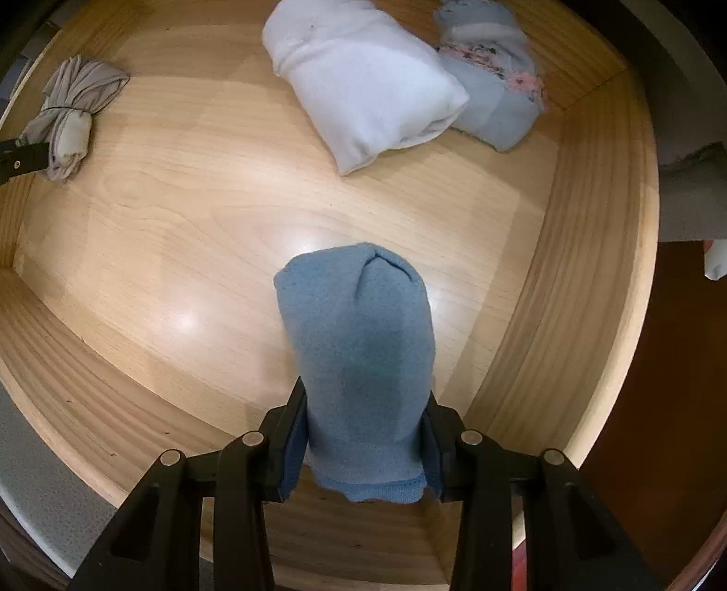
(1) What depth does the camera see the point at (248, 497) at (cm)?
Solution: Roughly 4.8 cm from the viewpoint.
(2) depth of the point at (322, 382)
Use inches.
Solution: Close to 3.1 in.
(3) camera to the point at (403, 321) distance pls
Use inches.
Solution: 3.1 in from the camera.
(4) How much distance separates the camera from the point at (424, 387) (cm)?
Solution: Looks like 8.1 cm.
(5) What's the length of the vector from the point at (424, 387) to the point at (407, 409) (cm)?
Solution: It comes to 0.8 cm.
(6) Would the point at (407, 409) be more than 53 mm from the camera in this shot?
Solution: yes
